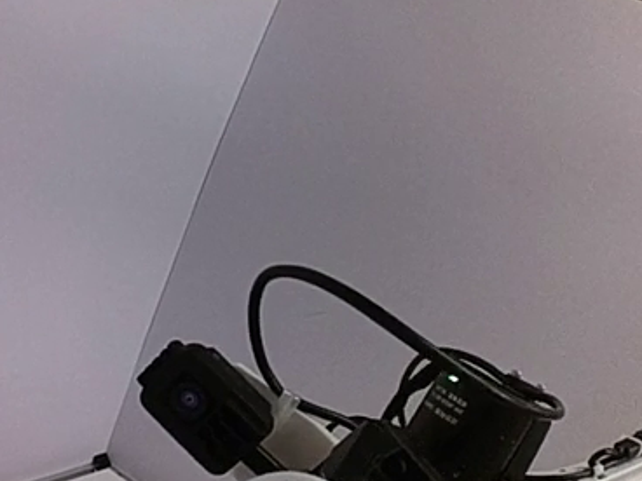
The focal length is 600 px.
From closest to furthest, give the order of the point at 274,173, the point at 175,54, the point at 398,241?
the point at 175,54 → the point at 398,241 → the point at 274,173

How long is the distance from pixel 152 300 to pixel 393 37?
54.6 cm

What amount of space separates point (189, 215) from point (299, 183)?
0.186 meters

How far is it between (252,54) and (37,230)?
0.450m

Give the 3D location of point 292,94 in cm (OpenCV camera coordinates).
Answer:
(-4.3, -22.0, 87.7)

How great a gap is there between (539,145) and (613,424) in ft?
1.258

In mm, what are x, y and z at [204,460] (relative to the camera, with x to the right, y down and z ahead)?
(-48, 93, 234)

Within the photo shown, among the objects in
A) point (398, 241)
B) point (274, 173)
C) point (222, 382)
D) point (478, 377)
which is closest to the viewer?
point (222, 382)

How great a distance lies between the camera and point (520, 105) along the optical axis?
2.517 ft

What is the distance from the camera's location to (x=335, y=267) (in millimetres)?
829

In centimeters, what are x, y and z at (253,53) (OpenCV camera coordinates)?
(-10.6, -29.7, 90.5)

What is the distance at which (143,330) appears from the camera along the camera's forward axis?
2.984 ft

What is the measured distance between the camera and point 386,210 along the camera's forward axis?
81.4 cm

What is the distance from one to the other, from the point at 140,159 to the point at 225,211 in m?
0.175

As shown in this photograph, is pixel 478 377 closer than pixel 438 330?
Yes

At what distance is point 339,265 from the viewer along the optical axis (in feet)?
2.717

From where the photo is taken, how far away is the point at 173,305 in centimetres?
90.7

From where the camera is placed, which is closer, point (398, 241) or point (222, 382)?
point (222, 382)

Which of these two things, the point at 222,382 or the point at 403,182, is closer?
the point at 222,382

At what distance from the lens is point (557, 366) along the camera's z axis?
722 mm

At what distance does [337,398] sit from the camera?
811 millimetres

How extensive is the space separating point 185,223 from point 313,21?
1.226 feet

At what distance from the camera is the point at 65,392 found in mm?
774
